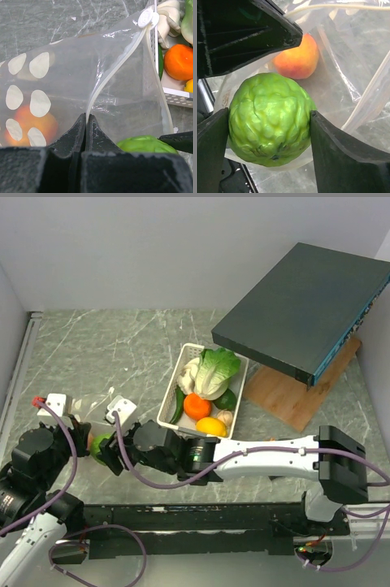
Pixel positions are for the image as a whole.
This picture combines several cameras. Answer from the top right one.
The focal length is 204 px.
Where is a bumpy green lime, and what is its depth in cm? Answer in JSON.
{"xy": [269, 127], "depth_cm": 12.2}
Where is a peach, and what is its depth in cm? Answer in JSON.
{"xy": [298, 59], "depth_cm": 30.3}
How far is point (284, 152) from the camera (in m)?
0.13
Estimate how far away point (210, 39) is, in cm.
12.0
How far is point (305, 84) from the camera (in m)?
0.37
